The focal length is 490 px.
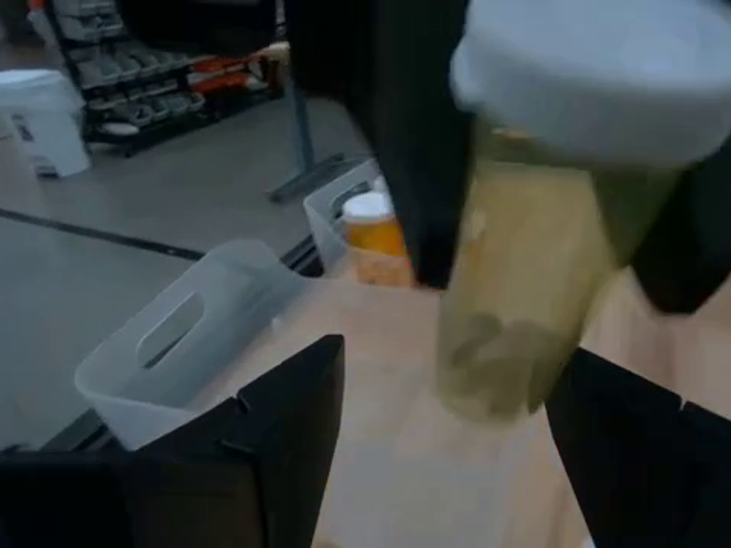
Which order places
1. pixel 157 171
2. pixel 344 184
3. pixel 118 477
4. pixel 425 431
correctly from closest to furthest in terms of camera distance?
pixel 118 477 → pixel 425 431 → pixel 344 184 → pixel 157 171

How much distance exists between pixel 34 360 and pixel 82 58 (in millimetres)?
2599

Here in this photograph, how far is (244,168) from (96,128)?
1195mm

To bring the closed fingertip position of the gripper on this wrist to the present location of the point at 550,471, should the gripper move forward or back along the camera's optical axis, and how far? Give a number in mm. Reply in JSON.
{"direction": "forward", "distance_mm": 135}

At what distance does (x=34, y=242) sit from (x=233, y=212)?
38.08 inches

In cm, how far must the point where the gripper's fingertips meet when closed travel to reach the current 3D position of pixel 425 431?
18.0

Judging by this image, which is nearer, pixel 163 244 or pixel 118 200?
pixel 163 244

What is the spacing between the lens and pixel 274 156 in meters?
3.409

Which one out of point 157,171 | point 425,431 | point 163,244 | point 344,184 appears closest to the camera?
point 425,431

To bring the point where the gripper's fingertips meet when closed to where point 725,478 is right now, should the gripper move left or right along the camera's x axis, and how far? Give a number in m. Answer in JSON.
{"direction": "right", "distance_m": 0.021}

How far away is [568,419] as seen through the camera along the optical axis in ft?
0.292

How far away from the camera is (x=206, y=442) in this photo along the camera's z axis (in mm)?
63

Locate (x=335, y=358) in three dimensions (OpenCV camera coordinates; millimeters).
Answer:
(-5, 16, 94)

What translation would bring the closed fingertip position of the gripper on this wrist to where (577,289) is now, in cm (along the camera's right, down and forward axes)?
(0.5, -1.8, -5.3)

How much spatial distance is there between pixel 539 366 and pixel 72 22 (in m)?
4.169

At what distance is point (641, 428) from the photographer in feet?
0.217

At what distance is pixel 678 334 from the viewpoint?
0.321 m

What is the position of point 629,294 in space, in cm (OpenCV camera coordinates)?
(20.4, 1.6, 36.4)

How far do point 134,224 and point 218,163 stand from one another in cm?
89.8

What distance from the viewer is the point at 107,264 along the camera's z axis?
7.607ft

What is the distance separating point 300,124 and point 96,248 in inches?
48.39

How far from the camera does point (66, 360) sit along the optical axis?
5.733ft

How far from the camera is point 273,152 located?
3474 mm

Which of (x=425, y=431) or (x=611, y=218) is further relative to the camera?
(x=425, y=431)

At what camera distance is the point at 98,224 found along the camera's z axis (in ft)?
8.828

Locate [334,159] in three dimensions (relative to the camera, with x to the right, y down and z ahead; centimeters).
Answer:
(-18.3, -70.3, 305.4)

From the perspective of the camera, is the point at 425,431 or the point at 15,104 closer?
the point at 425,431
